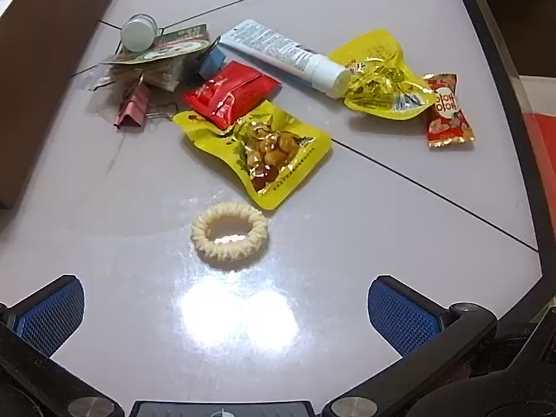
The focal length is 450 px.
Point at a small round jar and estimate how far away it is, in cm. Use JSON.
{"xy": [138, 33], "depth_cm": 40.1}
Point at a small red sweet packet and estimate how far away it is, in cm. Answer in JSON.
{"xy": [449, 111], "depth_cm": 33.3}
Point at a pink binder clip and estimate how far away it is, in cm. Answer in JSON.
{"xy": [132, 111], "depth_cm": 36.9}
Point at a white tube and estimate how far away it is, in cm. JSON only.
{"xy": [283, 54], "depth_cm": 37.8}
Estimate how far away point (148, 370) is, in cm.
27.1
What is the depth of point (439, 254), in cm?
28.9
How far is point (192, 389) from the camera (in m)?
0.261
